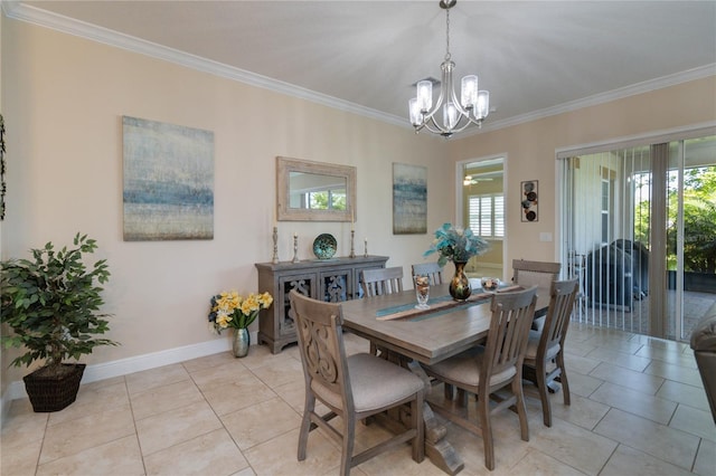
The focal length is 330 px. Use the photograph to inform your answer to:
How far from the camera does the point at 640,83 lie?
3.59 meters

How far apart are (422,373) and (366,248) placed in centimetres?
243

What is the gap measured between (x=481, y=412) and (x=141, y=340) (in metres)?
2.81

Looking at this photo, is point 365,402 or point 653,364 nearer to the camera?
point 365,402

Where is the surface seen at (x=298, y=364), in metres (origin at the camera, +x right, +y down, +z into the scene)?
(-0.55, 1.17, 3.07)

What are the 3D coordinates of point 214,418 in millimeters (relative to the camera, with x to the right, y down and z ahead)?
(-954, 1199, 2201)

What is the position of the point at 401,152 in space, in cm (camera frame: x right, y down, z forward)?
(64, -127, 491)

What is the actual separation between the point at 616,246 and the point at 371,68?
347 cm

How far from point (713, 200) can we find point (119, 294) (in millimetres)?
5814

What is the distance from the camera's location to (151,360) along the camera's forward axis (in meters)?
2.96

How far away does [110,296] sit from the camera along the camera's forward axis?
9.11 feet

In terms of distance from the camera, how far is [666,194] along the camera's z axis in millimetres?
3574

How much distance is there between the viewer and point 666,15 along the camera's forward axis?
96.4 inches

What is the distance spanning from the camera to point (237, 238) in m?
3.43

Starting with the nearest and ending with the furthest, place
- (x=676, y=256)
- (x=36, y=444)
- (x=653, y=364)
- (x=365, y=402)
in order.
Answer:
(x=365, y=402) < (x=36, y=444) < (x=653, y=364) < (x=676, y=256)

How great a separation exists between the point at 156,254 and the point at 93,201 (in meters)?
0.62

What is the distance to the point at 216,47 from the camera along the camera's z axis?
2.91 meters

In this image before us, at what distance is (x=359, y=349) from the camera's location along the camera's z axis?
3.38m

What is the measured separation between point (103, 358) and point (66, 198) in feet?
4.38

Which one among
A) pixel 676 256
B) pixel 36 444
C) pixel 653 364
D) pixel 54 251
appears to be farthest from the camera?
pixel 676 256

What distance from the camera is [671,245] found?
3566mm

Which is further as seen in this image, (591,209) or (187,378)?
(591,209)

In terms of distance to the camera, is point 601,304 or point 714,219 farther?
point 601,304
